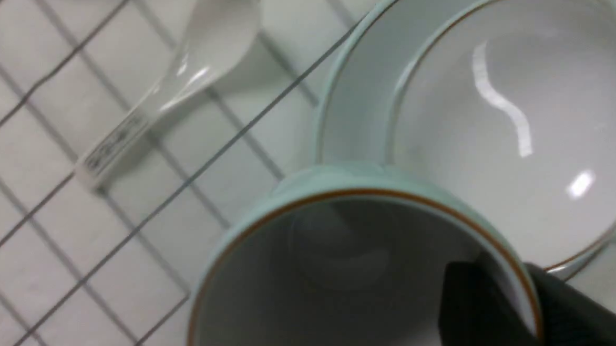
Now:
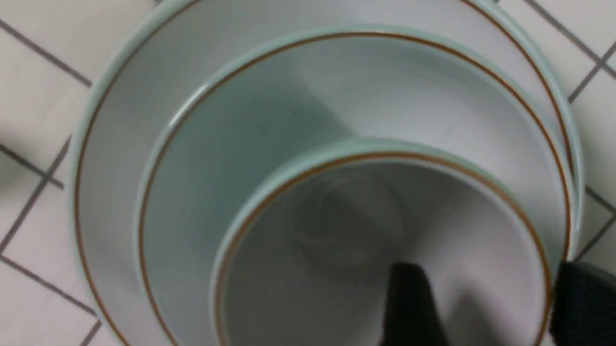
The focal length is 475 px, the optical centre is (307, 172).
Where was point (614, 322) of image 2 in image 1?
on the gripper
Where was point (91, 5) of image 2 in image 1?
out of view
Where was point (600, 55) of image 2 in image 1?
out of view
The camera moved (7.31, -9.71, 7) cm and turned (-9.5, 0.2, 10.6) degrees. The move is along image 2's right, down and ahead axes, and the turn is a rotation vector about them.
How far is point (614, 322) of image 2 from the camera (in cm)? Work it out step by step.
Same point in image 1: it moves with the camera, so can't triangulate
Depth ≈ 10.8 cm
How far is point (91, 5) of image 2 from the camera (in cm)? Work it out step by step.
Same point in image 1: out of view, so can't triangulate
Depth ≈ 18.4 cm
